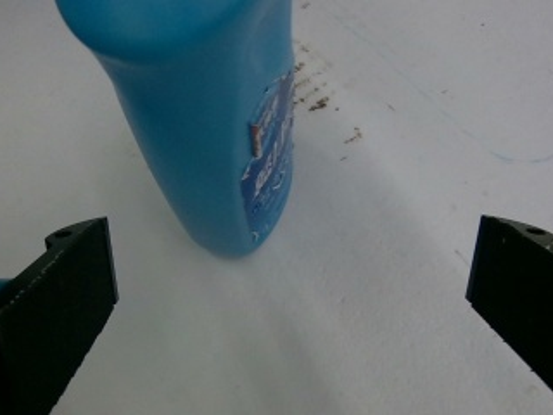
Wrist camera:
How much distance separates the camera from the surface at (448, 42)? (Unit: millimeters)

Estimated at 279mm.

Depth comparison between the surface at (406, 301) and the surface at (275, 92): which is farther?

I'd go with the surface at (406, 301).

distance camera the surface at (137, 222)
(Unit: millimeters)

It's 224mm away.

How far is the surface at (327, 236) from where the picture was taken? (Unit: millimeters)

222mm or so.

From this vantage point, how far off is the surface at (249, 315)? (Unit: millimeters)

That's 204mm.

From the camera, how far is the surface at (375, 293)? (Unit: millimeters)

That's 209mm.

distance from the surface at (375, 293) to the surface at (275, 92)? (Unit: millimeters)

129mm or so.

